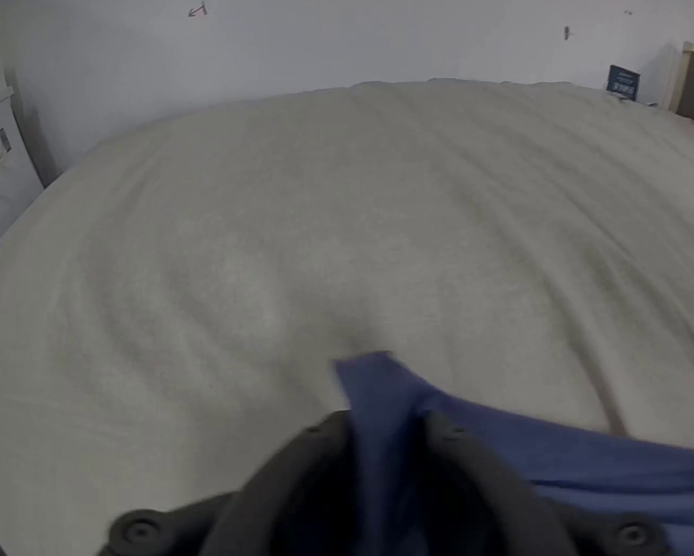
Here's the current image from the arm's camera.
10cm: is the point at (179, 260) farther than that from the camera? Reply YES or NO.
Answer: YES
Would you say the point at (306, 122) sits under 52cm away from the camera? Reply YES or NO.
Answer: YES
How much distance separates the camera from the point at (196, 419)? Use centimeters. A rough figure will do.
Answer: 11cm
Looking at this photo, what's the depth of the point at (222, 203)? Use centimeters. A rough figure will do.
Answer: 23cm
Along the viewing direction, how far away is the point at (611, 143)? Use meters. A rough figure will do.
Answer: 0.29m
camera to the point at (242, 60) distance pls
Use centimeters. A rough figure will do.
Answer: 60cm
